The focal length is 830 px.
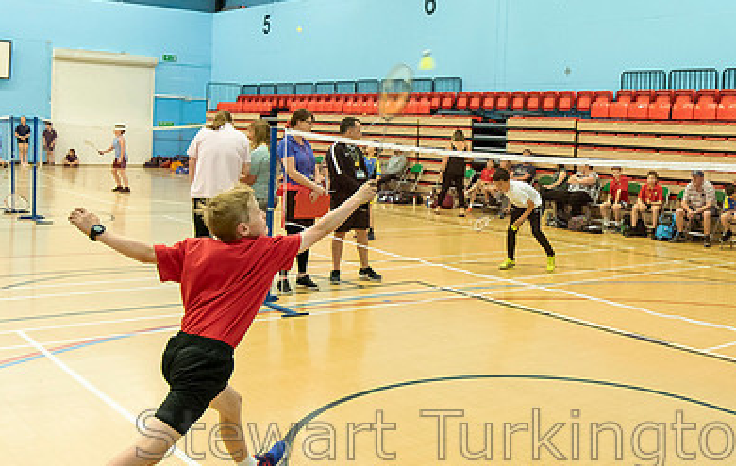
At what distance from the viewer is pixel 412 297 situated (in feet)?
35.6

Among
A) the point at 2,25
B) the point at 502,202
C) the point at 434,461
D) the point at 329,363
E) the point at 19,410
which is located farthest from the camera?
the point at 2,25

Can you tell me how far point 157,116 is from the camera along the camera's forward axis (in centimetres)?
4127

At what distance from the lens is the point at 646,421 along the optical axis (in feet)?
19.7

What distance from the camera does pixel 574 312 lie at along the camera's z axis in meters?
10.0

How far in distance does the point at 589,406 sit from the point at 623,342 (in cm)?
229

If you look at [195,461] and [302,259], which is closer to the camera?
[195,461]

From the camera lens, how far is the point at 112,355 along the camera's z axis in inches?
304

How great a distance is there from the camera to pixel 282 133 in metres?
10.3

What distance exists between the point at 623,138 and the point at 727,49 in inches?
129

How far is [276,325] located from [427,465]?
13.6ft

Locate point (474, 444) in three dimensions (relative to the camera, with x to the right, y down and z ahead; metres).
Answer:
(0.73, 1.43, 5.57)

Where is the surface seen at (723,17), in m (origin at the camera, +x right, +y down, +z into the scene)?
(8.72, -5.27, 19.60)

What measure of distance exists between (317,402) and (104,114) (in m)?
35.5

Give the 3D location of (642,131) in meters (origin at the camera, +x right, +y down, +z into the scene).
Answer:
(6.75, -2.49, 19.78)

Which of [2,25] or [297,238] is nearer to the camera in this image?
[297,238]

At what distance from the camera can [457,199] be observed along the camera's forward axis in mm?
22965

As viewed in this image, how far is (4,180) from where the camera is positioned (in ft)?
97.9

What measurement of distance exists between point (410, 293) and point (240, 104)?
25619 mm

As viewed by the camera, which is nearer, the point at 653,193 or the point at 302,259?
the point at 302,259

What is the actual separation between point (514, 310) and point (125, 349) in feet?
15.0

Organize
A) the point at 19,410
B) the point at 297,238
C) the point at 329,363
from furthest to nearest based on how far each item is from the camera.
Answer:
the point at 329,363 > the point at 19,410 > the point at 297,238

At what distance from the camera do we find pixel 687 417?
609cm
